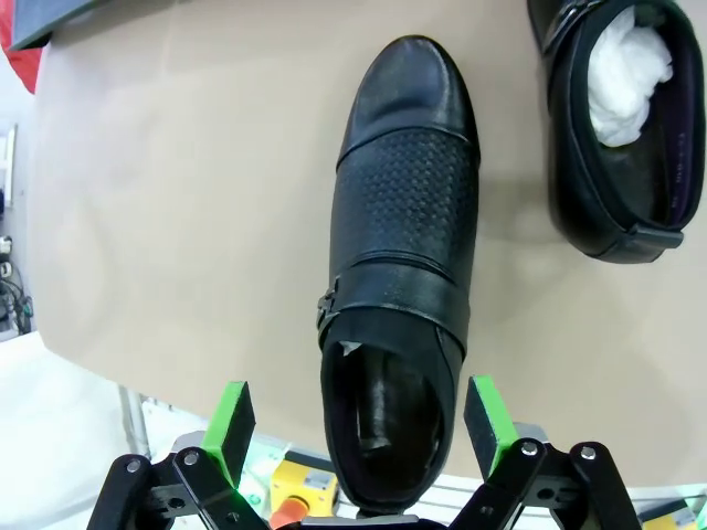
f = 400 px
- Check if the spot at (x=460, y=129) is closer to camera than the spot at (x=316, y=426).
[A] Yes
[B] No
- [A] Yes
- The glossy black shoe near (x=402, y=221): less than 10 cm from camera?
[A] Yes
[B] No
- [B] No
- For the spot at (x=661, y=124) and the counter near (x=165, y=221), which is farther from the camera?
[A] the spot at (x=661, y=124)
[B] the counter near (x=165, y=221)
- [B] the counter near (x=165, y=221)
